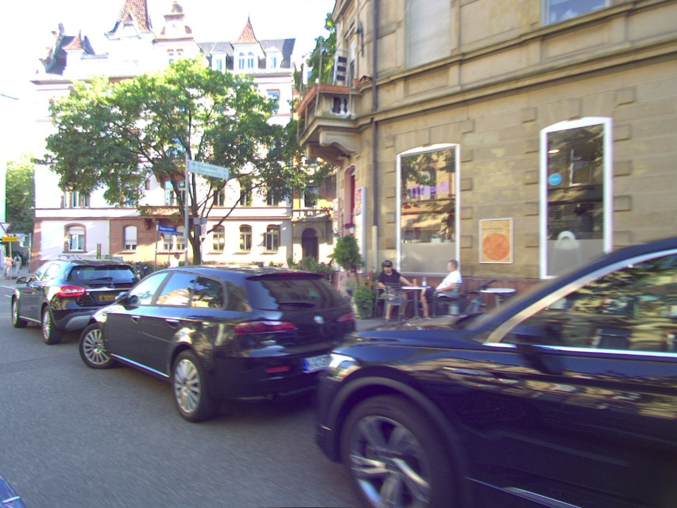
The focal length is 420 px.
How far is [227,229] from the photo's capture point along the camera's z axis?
36130mm

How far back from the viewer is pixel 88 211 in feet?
120

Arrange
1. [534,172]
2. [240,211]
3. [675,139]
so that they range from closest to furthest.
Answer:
1. [675,139]
2. [534,172]
3. [240,211]

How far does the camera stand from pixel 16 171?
58736mm

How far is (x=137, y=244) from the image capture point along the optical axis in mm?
36198

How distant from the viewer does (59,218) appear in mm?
36528

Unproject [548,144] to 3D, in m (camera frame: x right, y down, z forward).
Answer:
(3.95, -2.00, 8.23)

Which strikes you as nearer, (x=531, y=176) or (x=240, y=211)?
(x=531, y=176)

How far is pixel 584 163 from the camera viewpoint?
1102 centimetres

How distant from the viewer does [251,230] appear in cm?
3616

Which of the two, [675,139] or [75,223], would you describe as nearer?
[675,139]

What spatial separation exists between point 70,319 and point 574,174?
11.8m

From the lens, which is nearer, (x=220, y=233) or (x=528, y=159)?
(x=528, y=159)

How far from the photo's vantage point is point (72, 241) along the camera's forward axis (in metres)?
37.1

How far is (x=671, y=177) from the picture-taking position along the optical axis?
7.10m

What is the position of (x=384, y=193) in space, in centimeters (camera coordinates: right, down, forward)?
(109, -141, 1020)

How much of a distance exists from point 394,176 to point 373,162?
61 cm

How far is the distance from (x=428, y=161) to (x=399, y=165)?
6.38ft

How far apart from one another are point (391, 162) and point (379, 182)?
0.54 m

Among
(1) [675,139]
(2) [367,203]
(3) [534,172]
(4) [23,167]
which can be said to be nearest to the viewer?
(1) [675,139]

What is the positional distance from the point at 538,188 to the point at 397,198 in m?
2.98

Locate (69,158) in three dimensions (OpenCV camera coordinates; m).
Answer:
(-14.36, -4.96, 21.62)

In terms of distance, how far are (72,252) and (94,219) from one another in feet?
12.0
